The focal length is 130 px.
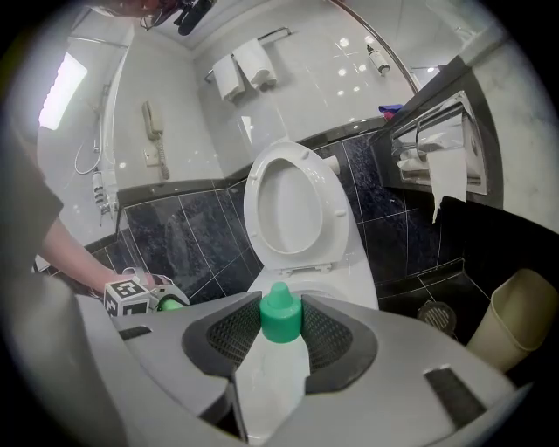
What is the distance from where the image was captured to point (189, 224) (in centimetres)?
50.7

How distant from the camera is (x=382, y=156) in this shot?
423mm

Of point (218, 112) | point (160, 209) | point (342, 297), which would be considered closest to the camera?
point (342, 297)

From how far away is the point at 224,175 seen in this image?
2.488 ft

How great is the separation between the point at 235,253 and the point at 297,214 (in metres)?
0.469

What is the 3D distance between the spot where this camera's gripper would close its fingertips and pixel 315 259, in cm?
31.1

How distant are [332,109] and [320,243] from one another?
0.613 m

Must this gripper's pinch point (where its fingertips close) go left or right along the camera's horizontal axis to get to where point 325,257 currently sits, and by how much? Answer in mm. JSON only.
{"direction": "right", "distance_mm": 139}

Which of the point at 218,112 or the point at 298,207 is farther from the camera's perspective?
the point at 218,112

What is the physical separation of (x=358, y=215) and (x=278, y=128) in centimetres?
58.8

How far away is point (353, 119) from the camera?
0.463 metres

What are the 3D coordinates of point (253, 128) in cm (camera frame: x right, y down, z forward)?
(-15.0, -52.0, 61.5)

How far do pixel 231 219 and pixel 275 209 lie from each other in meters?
0.394

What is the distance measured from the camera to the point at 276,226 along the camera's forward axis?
477 mm

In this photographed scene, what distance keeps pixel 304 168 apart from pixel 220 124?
692 mm

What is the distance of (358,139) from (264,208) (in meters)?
0.524

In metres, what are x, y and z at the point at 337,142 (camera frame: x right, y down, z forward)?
(0.256, -0.376, 0.521)

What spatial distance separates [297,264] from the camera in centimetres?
41.8

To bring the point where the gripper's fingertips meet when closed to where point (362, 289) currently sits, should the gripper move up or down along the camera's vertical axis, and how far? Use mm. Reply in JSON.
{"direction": "down", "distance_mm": 113}

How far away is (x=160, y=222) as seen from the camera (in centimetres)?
39.3

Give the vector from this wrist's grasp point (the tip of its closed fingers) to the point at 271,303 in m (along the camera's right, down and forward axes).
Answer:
(-0.001, 0.010, -0.011)

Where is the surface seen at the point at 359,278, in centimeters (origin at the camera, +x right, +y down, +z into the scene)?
(21.9, 15.0, 32.5)

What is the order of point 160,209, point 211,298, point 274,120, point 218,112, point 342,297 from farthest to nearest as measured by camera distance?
point 218,112, point 274,120, point 211,298, point 160,209, point 342,297

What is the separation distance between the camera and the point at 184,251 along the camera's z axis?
0.462 meters

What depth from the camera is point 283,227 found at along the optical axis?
0.474 meters

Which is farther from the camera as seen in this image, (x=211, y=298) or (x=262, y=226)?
(x=211, y=298)

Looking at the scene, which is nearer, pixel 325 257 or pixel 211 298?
pixel 325 257
